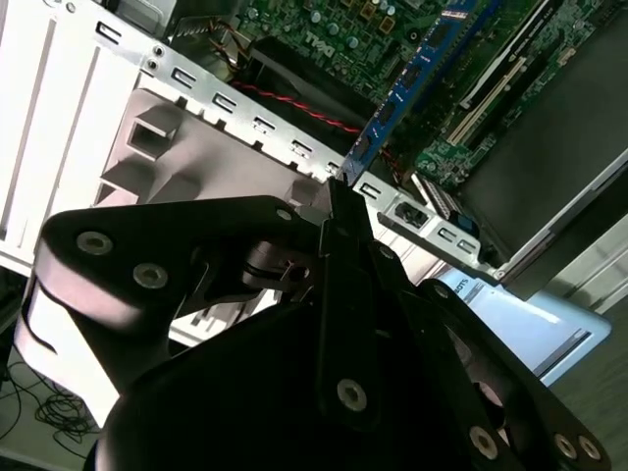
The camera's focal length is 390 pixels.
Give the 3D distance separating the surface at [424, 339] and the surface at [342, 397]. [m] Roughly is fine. ~0.03m
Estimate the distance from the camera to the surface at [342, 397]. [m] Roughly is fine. ~0.06m
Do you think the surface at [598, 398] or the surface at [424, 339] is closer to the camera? the surface at [424, 339]
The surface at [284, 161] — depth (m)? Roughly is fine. ~0.38m
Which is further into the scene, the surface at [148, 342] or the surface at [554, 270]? the surface at [554, 270]
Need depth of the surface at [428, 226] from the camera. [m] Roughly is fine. ~0.22m
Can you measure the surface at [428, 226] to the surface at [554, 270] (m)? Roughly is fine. ~0.08m
